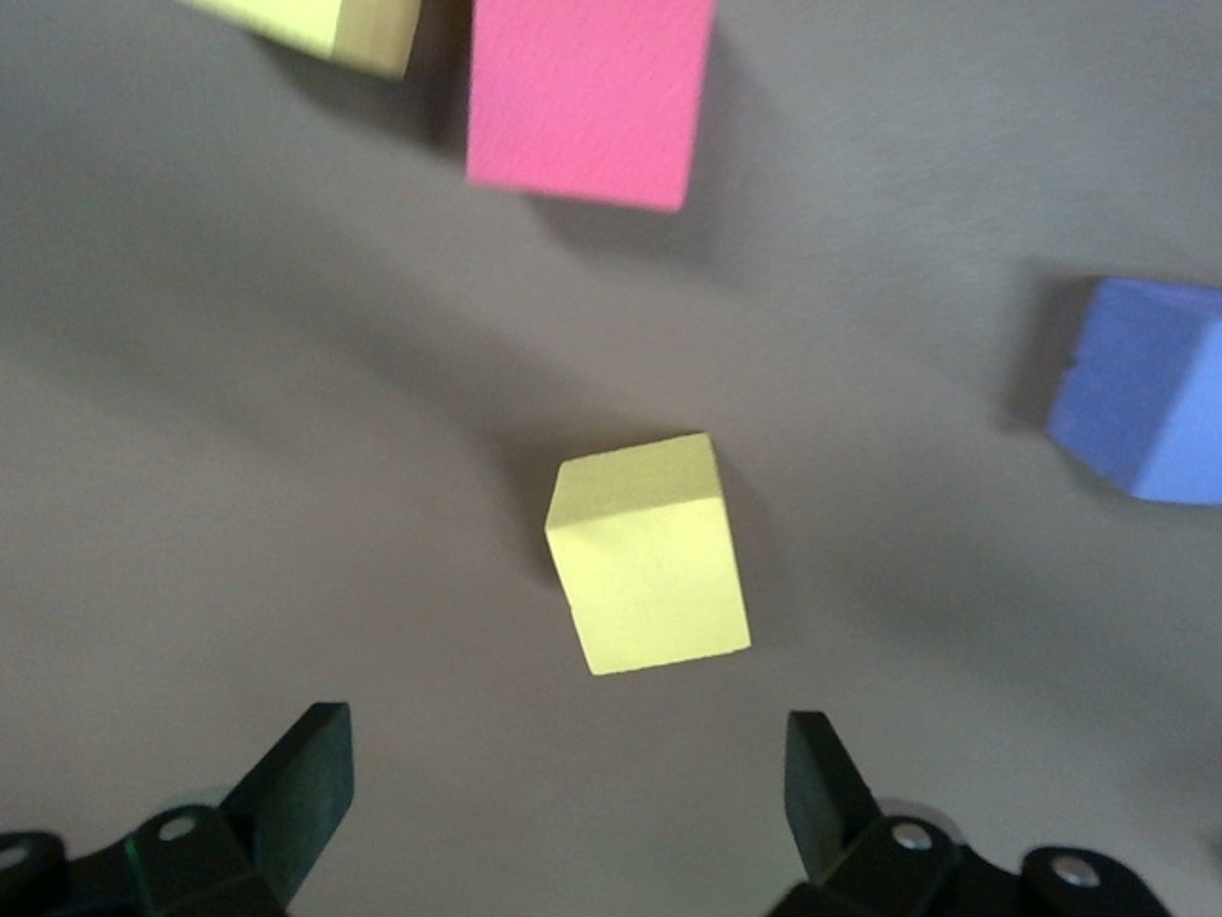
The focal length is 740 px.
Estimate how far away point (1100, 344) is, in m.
0.261
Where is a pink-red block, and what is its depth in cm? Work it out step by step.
Location: (587, 86)
Edge pixels: (472, 95), (697, 106)
Size in pixels = √((697 − 472)² + (106 − 95)²) = 225 px
Actual size ≈ 5.9 cm
Distance = focal length × actual size / size in pixels = 740 × 5.9 / 225 = 19.4 cm
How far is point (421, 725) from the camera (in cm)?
35.4
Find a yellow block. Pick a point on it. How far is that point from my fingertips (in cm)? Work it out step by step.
Where the fingertips would meet: at (570, 746), depth ≈ 16.4 cm
Yellow block: at (638, 526), depth ≈ 24.3 cm
Ahead = object depth − fingertip depth = 24.3 − 16.4 = 7.9 cm
Right of the fingertips ≈ 1.8 cm
Down from the fingertips ≈ -4.3 cm
Straight-line distance = √(ahead² + right² + down²) = √(7.9² + 1.8² + (-4.3)²) = 9.2 cm
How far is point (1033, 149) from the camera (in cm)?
24.9
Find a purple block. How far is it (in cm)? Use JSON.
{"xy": [1138, 402], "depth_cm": 23.9}
